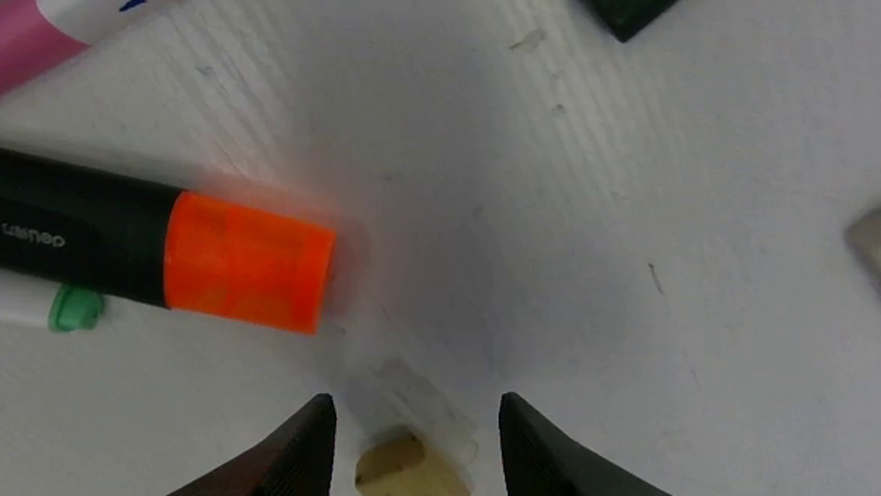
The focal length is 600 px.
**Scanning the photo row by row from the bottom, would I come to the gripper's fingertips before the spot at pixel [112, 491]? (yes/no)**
No

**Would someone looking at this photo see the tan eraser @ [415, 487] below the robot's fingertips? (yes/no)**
Yes

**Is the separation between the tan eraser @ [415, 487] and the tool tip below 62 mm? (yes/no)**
Yes

